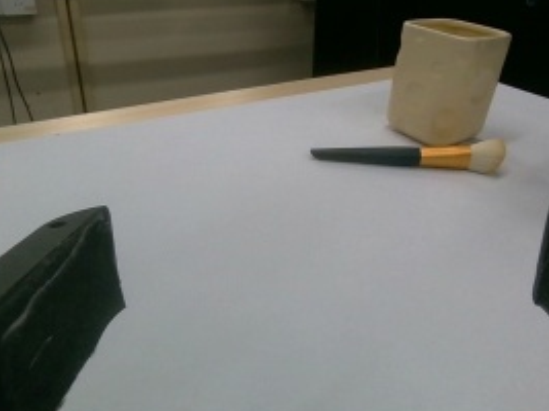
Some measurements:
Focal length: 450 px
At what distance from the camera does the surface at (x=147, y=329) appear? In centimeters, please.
Roughly 23.0cm.
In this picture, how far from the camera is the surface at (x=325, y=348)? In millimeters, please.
Its depth is about 227mm.
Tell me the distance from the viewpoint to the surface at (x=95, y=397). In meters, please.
I'd say 0.197m.
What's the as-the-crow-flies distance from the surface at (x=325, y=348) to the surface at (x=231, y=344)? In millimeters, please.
It's about 48mm.
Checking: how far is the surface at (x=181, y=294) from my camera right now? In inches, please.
Roughly 9.9in from the viewpoint.
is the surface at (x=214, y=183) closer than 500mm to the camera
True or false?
True.
